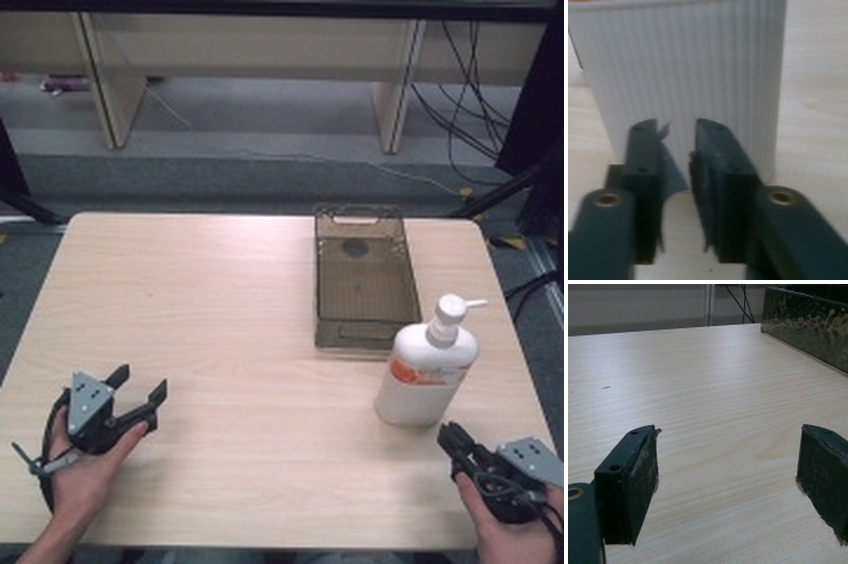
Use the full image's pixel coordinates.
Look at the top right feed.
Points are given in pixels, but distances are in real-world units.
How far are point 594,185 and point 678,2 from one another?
0.446 ft

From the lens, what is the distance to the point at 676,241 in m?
0.178

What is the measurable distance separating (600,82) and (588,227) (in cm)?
9.9

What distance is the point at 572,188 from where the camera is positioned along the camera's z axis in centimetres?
20.6

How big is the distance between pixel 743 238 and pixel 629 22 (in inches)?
3.44

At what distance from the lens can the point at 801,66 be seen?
0.294 meters

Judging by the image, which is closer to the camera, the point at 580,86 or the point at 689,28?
the point at 689,28

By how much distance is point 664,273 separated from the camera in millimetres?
165

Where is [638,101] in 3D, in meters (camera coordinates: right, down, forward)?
(-0.030, -0.017, 0.142)

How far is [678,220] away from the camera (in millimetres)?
188

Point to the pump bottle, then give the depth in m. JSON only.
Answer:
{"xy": [678, 57], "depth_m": 0.130}

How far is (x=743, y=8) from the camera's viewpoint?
11.8 cm

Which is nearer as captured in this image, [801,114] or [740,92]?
[740,92]

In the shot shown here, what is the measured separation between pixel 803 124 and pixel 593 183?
0.147m

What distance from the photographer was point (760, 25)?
0.414 ft

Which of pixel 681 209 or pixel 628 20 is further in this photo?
pixel 681 209

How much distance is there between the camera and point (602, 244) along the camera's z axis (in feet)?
0.183

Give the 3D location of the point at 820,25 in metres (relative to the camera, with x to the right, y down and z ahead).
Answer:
(0.109, -0.114, 0.347)
